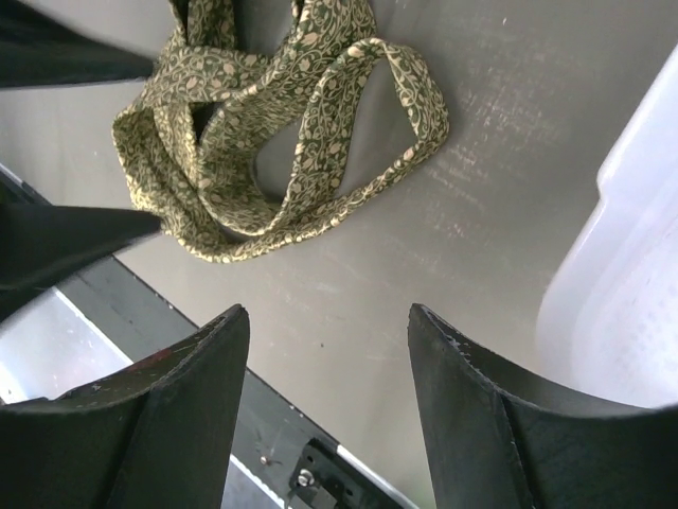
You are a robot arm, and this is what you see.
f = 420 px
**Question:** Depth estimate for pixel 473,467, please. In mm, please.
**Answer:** 82 mm

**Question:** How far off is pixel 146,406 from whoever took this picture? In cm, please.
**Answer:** 6.8 cm

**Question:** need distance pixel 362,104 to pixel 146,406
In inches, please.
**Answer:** 7.9 in

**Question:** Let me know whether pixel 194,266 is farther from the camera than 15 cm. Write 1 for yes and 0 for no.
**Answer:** 1

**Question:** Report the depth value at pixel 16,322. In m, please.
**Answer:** 0.647 m

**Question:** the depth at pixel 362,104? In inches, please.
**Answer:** 9.1 in

